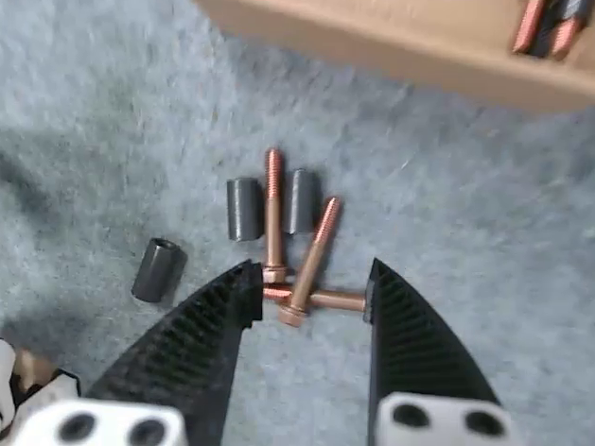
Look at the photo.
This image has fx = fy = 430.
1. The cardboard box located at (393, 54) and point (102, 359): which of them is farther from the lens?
Point (102, 359)
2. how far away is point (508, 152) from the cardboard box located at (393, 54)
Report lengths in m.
0.089 m
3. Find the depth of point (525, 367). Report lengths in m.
0.240 m
